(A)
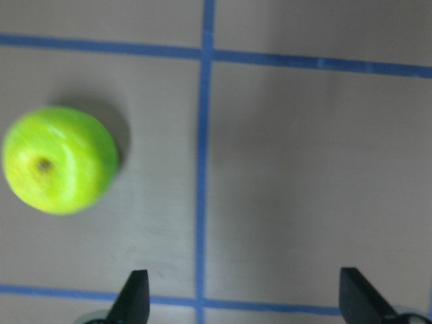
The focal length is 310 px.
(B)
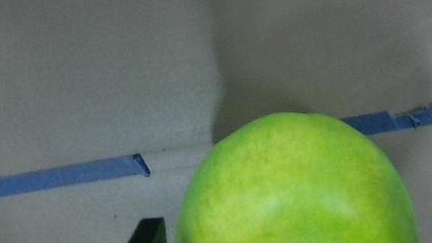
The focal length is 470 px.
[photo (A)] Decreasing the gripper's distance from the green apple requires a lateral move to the left.
